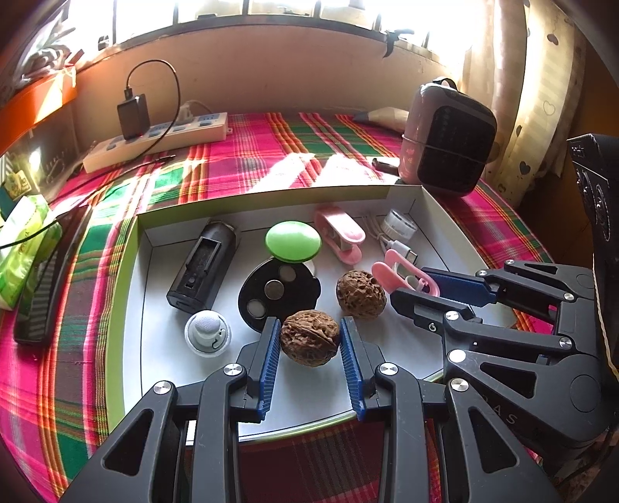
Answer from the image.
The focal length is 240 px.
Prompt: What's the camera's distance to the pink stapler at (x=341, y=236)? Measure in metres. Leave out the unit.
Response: 0.156

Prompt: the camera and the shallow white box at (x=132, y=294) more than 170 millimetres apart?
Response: No

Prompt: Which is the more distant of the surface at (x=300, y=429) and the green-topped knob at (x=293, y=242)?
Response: green-topped knob at (x=293, y=242)

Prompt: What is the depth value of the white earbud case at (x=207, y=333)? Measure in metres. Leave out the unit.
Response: 0.099

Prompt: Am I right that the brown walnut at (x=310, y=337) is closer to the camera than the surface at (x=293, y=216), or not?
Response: Yes

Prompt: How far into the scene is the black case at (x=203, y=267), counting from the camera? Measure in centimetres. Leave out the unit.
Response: 13.1

